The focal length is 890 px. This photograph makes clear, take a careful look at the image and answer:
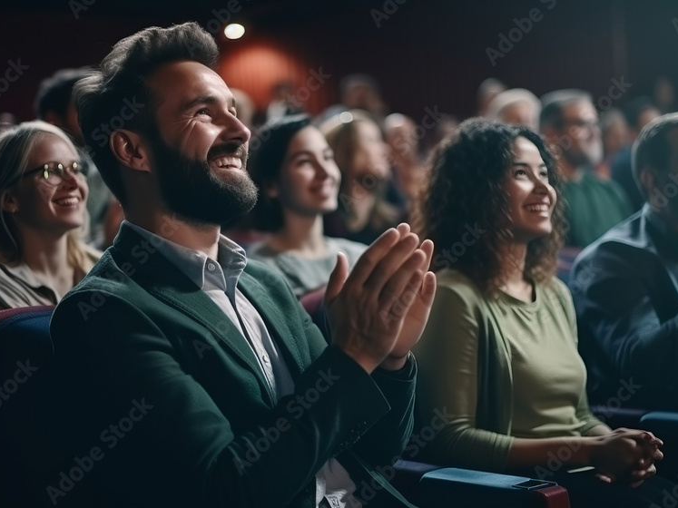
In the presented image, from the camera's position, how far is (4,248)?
2.00 m

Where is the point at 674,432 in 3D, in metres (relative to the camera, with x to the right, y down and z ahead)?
(0.72, 0.38, 1.92)

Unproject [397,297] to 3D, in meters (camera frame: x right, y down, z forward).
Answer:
(0.08, 0.06, 1.20)

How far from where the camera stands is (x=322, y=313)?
1859 millimetres

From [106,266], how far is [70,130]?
191 cm

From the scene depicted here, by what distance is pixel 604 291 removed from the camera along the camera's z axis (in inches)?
82.7

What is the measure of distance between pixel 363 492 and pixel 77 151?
1121 millimetres

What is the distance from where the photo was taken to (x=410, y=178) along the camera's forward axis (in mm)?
4981

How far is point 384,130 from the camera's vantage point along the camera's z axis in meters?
5.34

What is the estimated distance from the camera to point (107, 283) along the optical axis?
127cm

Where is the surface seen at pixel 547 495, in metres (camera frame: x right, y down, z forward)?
(0.33, 0.38, 1.40)

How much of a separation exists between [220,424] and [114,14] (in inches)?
195

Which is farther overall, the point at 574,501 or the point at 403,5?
the point at 403,5

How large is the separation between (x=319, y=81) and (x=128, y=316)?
7.94m

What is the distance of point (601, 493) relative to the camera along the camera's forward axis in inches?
64.4

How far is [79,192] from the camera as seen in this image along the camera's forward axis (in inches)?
79.2

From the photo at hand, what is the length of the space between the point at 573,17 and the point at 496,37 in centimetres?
71

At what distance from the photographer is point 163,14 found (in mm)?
5200

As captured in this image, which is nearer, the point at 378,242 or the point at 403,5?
the point at 378,242

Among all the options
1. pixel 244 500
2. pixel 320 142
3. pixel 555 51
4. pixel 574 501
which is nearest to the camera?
pixel 244 500

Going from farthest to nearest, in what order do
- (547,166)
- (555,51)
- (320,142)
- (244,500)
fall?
(555,51)
(320,142)
(547,166)
(244,500)

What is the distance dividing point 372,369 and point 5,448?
575mm

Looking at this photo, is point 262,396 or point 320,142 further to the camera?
point 320,142
